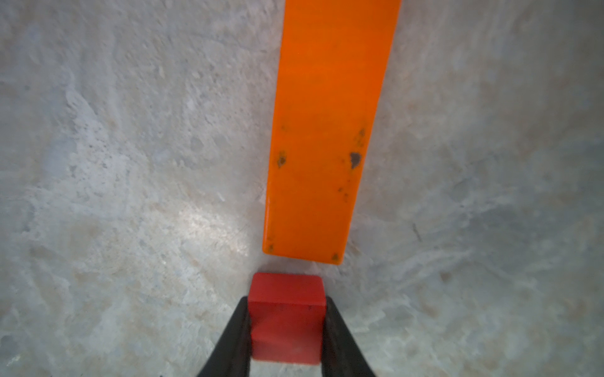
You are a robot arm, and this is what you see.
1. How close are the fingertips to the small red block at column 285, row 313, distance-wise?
16 mm
